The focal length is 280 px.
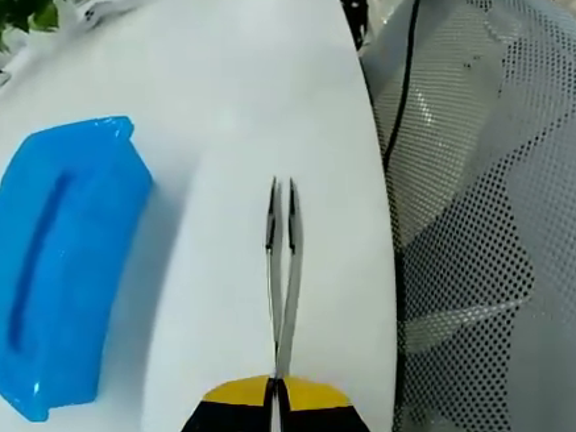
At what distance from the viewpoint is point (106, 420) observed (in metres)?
0.10

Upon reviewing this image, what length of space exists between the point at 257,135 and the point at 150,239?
100 millimetres

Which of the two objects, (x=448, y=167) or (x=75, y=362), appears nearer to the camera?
(x=75, y=362)

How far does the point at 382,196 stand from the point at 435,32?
0.16 meters

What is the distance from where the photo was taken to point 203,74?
0.23 metres

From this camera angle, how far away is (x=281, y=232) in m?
0.15

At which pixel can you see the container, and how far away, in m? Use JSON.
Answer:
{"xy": [46, 261], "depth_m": 0.144}

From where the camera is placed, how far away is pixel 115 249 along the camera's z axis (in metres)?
0.14

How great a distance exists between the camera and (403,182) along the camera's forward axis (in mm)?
189

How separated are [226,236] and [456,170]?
0.15 meters

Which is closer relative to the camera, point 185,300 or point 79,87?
point 185,300

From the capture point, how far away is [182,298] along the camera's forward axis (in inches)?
5.38

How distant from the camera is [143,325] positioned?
0.13m

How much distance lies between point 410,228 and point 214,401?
0.503 feet

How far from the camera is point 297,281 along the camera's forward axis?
0.463ft

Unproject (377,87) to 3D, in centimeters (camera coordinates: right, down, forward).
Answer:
(8.4, -12.2, 23.3)

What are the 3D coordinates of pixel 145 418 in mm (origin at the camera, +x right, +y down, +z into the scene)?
(-76, 106, 105)

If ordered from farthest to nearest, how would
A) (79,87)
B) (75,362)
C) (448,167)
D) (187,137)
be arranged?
(79,87) → (187,137) → (448,167) → (75,362)

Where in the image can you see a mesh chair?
(527, 229)
